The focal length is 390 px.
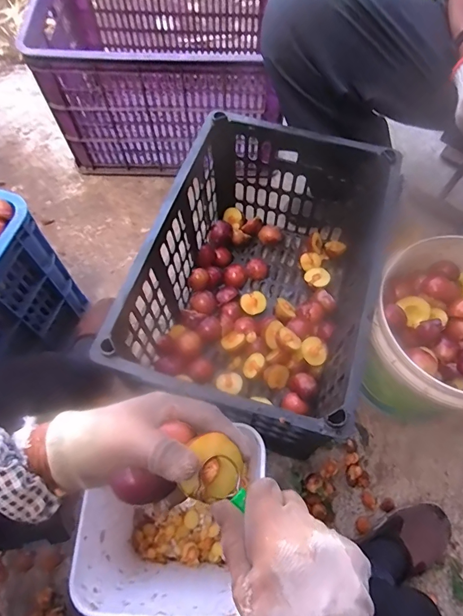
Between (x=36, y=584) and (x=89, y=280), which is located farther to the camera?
(x=89, y=280)

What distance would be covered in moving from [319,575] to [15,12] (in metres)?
1.786

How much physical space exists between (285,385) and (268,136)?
458 mm

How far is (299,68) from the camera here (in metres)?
0.699

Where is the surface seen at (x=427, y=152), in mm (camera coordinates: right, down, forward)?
(529, -420, 1057)

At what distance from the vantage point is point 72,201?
39.47 inches

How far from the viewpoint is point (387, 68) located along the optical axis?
2.106 ft

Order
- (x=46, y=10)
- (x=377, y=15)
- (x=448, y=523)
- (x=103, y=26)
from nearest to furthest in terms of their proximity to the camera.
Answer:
(x=377, y=15) → (x=448, y=523) → (x=46, y=10) → (x=103, y=26)

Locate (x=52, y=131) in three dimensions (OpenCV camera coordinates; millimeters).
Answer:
(-486, -481, 1099)

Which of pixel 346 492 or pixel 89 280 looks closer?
pixel 346 492

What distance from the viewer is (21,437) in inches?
12.06

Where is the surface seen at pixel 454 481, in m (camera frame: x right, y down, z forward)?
(0.411, 0.320, 0.702)

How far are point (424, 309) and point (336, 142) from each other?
1.045 ft

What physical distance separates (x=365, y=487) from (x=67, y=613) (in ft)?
1.742

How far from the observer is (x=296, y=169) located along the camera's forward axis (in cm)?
75.7

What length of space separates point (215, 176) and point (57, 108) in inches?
15.29

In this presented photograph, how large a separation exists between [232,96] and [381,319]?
583 mm

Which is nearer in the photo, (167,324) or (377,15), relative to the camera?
(377,15)

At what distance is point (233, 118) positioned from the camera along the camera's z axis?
0.703 m

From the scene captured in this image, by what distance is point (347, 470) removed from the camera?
27.77 inches

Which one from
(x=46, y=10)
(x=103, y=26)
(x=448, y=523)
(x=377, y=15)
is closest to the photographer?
(x=377, y=15)

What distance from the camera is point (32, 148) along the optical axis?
1067 millimetres

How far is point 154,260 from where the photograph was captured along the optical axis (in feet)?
1.963
